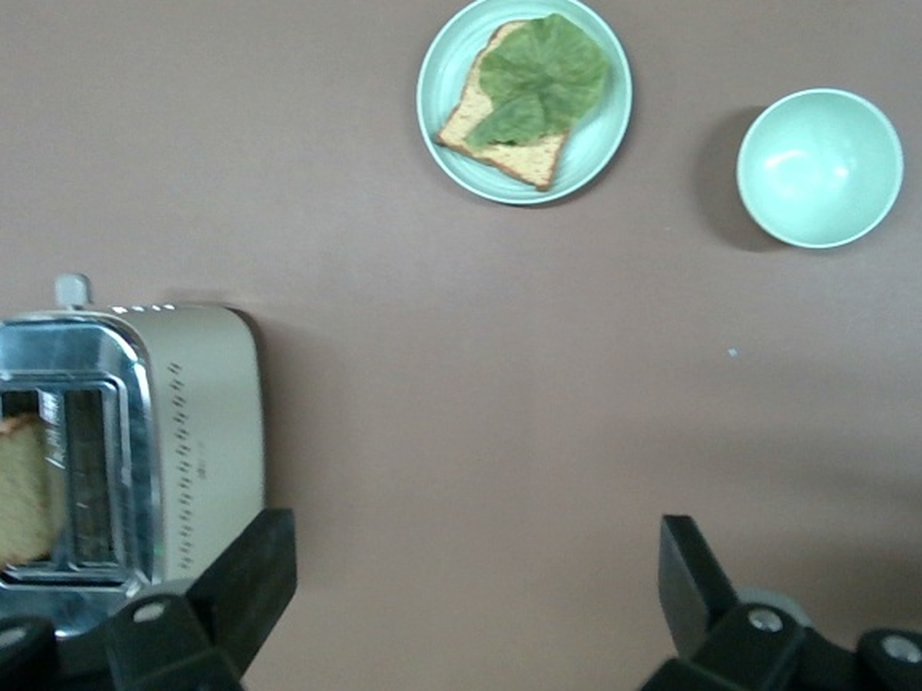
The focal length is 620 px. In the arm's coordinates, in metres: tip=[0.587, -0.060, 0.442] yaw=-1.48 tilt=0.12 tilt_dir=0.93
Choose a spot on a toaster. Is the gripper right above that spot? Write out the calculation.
Toaster: at (144, 391)
Spot straight below the gripper: (550, 374)
Offset right in the picture ≈ -0.296 m
Offset up in the picture ≈ 0.008 m, ignoring height (the point only appears below the landing spot because of the viewpoint)
Picture right, in the arm's axes = (cos(yaw), sin(yaw)) = (cos(-1.48), sin(-1.48)) = (0.091, -0.996)
Picture up, in the arm's axes = (-sin(yaw), cos(yaw)) = (0.996, 0.091)
Move = offset right × picture right + offset up × picture up = -0.296 × (0.091, -0.996) + 0.008 × (0.996, 0.091) = (-0.019, 0.296) m
Target = tip + move = (0.587, -0.060) + (-0.019, 0.296) = (0.568, 0.236) m
Length of the move = √((-0.019)² + 0.296²) = 0.297 m
Lined up (within 0.02 m)? 0.297 ≥ 0.02, so no
